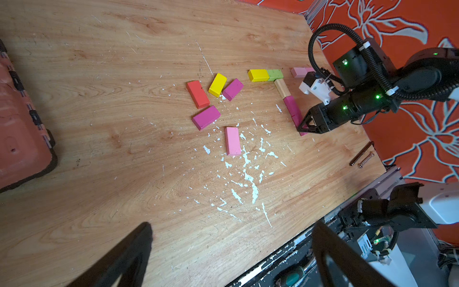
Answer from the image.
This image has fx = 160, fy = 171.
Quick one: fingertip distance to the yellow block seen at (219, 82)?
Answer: 0.356 m.
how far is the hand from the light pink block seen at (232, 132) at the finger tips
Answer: 0.279 m.
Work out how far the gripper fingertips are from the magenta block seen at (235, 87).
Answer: 0.362 m.
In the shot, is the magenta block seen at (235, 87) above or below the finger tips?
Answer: Above.
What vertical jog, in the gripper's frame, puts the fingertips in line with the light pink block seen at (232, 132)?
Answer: Down: 0.065 m.
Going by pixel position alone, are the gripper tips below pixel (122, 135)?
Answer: Yes.
